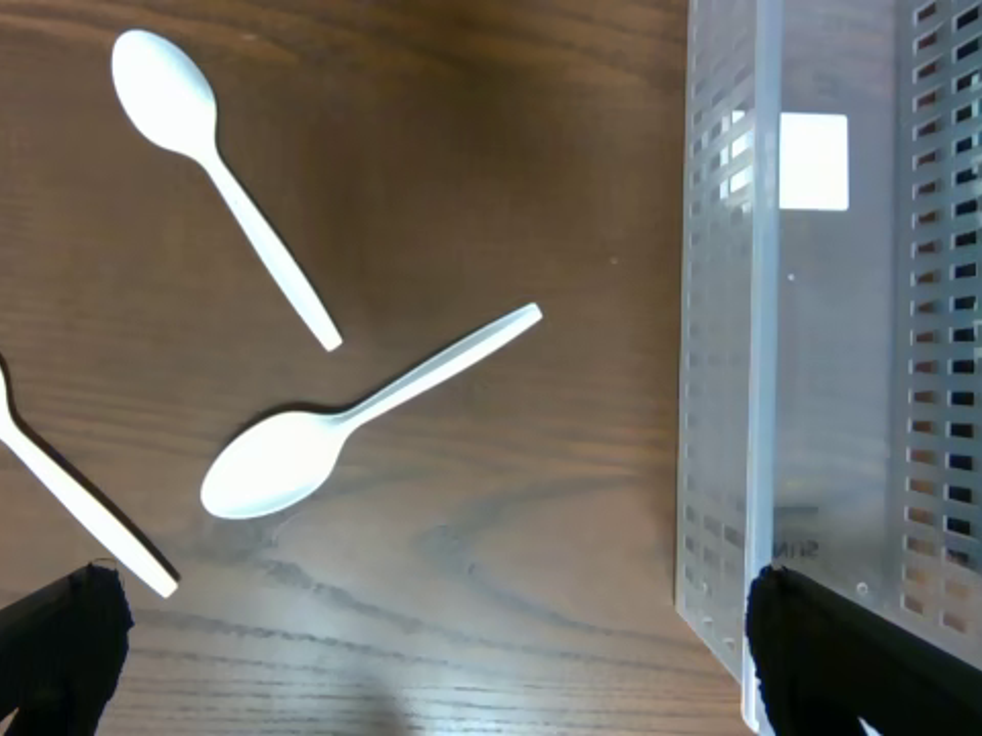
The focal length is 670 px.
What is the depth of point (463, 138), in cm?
30.2
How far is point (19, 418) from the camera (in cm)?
29.0
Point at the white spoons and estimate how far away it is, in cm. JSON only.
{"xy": [262, 469], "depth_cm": 29.4}
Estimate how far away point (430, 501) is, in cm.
30.0
